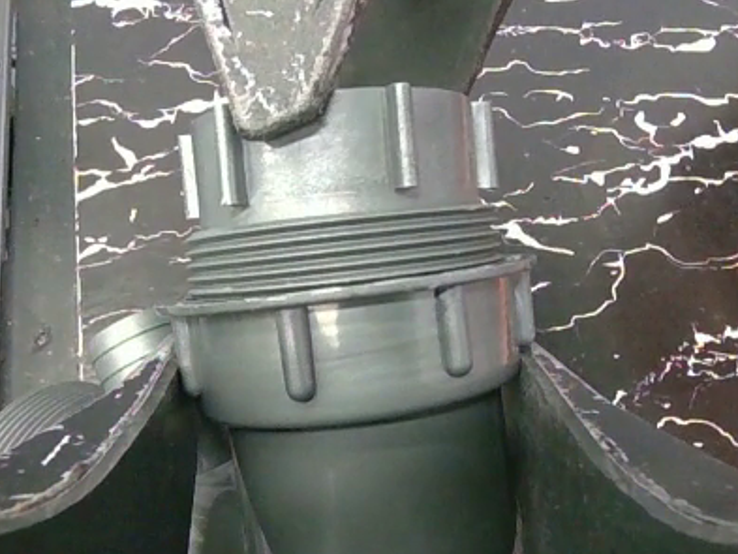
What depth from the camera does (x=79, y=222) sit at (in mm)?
355

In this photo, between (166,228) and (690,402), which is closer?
(690,402)

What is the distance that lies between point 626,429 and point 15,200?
0.347 m

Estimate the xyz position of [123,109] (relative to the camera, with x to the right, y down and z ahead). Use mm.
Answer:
(-131, -89, 389)

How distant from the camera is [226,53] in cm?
10.8

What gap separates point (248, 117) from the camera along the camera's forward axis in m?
0.108

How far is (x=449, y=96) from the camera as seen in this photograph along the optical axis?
0.117 metres

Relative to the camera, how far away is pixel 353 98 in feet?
0.360

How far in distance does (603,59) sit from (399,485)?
373 mm

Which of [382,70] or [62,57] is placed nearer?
[382,70]

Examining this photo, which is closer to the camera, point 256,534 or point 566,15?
point 256,534

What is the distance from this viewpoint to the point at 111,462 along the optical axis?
0.091 m

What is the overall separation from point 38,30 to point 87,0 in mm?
33

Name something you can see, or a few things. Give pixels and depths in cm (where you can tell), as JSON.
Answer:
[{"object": "thread", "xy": [327, 252]}, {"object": "tee fitting", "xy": [355, 502], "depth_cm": 11.6}]

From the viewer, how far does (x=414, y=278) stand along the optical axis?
10.9 centimetres

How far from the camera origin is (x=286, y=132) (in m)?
0.109

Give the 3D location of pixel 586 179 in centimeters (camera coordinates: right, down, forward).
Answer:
(11.4, -5.1, 38.3)

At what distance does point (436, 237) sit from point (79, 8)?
38.9 centimetres
